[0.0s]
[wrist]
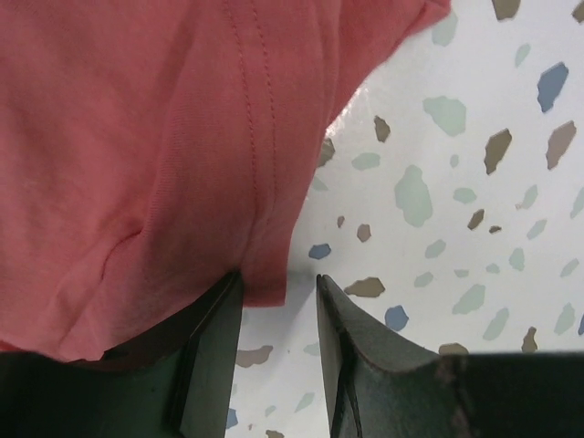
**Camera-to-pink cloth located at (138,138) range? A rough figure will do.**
approximately 12 centimetres

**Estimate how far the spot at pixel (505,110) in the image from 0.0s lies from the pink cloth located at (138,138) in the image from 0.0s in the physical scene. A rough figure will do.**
approximately 14 centimetres

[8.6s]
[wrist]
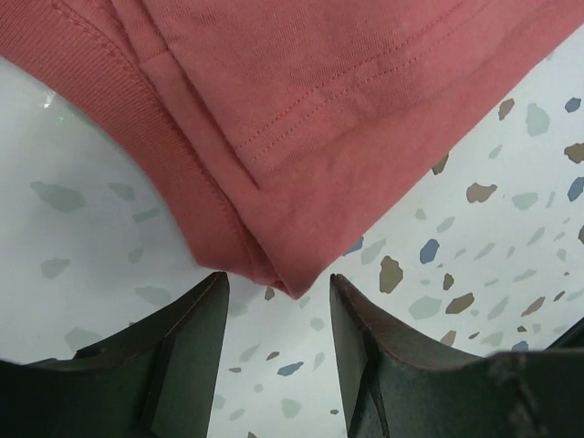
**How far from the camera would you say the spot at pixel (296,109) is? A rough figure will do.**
approximately 12 centimetres

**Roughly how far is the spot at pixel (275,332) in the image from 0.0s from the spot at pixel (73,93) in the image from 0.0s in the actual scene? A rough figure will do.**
approximately 12 centimetres

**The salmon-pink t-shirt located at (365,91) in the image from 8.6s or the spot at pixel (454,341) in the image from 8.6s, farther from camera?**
the spot at pixel (454,341) in the image from 8.6s

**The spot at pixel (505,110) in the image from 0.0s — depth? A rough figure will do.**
approximately 14 centimetres

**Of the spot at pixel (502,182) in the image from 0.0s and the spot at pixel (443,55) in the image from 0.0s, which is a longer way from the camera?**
the spot at pixel (502,182) in the image from 0.0s

